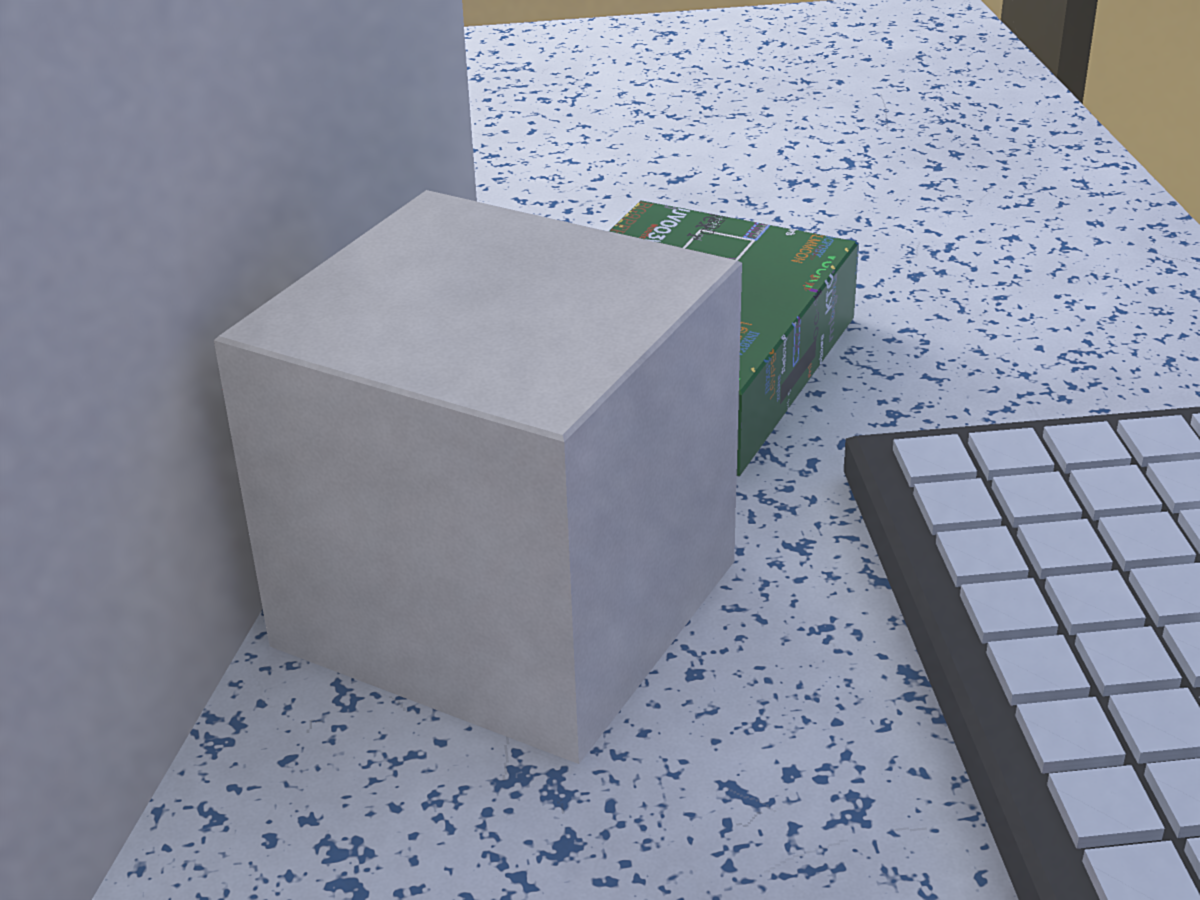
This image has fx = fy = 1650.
- Out of the spot at pixel <459, 93> and the spot at pixel <689, 397>, which is closer in?
- the spot at pixel <689, 397>
- Out of the spot at pixel <15, 825> and the spot at pixel <1039, 104>, which is closer in?
- the spot at pixel <15, 825>
- Out of the box at <490, 461> and the spot at pixel <204, 603>, which is closer in?
- the box at <490, 461>
- What's the camera depth reading for the spot at pixel <417, 561>? Report lengths in metres.
- 0.331 meters
- Distance, the spot at pixel <689, 397> to the box at <490, 461>? Report lengths in metres.
- 0.054 meters
- Checking: how far is the spot at pixel <515, 554> from my camera right now? Report lengths in metres.
- 0.316 meters
- How far do you reckon the spot at pixel <204, 603> is from the spot at pixel <459, 93>? Report lengths in metres.
- 0.208 meters
